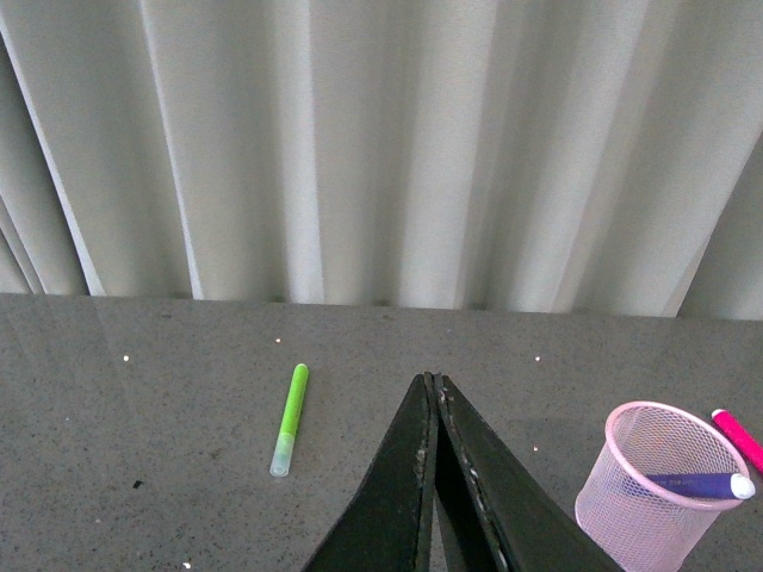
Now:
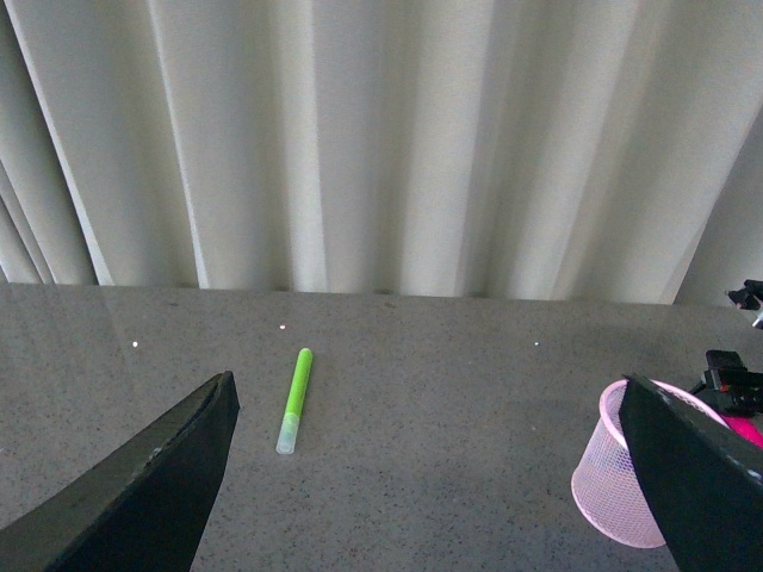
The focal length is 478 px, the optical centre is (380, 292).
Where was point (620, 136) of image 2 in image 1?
[624, 146]
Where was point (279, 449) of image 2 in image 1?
[273, 471]
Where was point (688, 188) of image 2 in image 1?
[693, 200]
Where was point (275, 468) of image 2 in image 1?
[269, 492]
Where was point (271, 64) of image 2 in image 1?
[267, 72]
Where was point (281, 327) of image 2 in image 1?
[277, 340]
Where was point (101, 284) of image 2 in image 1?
[93, 294]
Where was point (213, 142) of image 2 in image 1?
[208, 151]
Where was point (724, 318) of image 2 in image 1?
[728, 332]
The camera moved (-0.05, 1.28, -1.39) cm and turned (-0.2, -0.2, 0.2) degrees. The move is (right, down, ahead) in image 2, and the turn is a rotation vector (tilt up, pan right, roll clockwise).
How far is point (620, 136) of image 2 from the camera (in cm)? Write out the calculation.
Same point in image 1: (624, 146)
Lens distortion: small
Corrected for the turn = (624, 146) rotated by (0.2, 0.2, -0.2) degrees = (626, 143)
Parallax in y = 143 - 136 = 7 px, too small to triangulate
Depth by eye ≈ 56.3 cm
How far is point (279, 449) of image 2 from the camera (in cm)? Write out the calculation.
Same point in image 1: (273, 471)
Lens distortion: small
Corrected for the turn = (273, 471) rotated by (0.2, 0.2, -0.2) degrees = (276, 469)
Parallax in y = 469 - 449 = 20 px
Pixels from centre = 469 - 292 = 177 px
Depth = (focal length * move down - pixels from centre * move ahead) / parallax = (478 * 1.28 - 177 * (-1.39)) / 20 = (611.84 - (-246.03)) / 20 = 857.87 / 20 = 42.9 cm
